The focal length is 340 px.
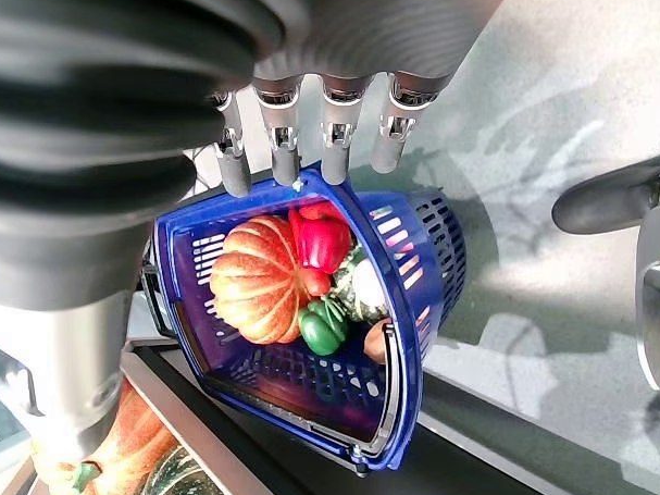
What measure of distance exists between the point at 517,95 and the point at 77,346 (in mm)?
661

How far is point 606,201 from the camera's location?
453 mm

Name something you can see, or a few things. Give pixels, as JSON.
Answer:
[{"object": "pumpkin", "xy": [262, 282]}]

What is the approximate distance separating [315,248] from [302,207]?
0.230 ft

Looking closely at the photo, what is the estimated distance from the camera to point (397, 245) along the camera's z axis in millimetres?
392

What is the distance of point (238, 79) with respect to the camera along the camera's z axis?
0.068 metres

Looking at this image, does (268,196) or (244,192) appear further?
(268,196)

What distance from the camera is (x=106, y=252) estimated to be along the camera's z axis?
0.058m

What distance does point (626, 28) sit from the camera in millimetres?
479

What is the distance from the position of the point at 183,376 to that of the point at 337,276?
32.7 centimetres

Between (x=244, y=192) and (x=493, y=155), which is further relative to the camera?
(x=493, y=155)

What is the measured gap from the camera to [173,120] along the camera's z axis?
59mm

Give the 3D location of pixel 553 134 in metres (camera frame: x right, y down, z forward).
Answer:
(0.338, -0.170, 0.551)

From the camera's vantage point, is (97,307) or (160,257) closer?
(97,307)

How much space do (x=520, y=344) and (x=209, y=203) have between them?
59.4 cm

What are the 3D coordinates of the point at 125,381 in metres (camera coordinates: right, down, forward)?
(-0.341, 0.224, 0.548)

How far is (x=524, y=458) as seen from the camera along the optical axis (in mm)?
659

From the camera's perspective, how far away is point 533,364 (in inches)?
25.19
